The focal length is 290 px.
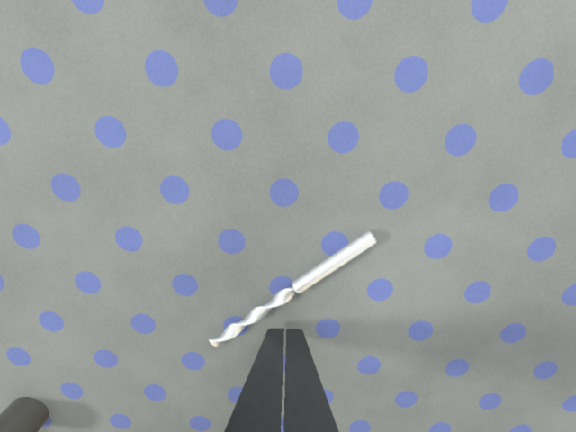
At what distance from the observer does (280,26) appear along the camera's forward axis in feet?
0.249

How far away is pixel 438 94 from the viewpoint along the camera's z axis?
81 millimetres

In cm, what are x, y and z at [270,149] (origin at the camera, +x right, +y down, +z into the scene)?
(-0.5, -2.0, 8.6)

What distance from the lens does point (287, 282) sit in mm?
101

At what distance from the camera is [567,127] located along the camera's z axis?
0.083 m

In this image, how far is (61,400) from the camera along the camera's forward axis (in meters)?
0.121

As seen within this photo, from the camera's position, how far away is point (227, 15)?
75mm

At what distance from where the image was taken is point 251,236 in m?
0.095

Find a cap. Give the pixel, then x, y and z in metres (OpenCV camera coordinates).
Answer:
(23, 416), at (-0.103, 0.078, 0.114)

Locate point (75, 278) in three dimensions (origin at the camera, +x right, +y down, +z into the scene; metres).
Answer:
(-0.074, 0.022, 0.101)

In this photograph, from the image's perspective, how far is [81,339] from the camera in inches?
4.33
